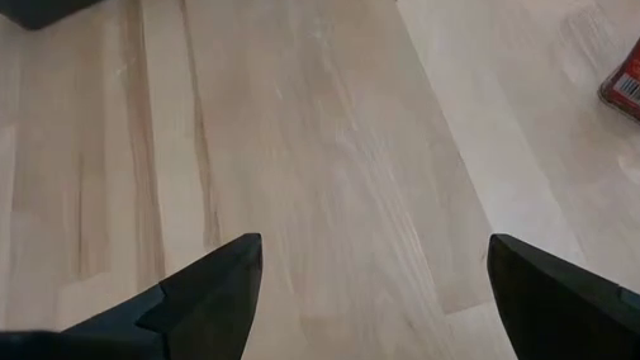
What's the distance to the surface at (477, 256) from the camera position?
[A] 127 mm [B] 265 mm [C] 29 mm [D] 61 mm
B
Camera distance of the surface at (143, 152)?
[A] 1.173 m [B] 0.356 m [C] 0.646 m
B
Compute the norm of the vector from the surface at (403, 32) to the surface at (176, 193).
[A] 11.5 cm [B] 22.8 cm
B
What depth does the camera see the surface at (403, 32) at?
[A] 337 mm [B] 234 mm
A
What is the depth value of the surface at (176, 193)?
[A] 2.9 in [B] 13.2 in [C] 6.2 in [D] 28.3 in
B
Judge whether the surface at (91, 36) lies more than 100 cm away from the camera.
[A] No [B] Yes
A
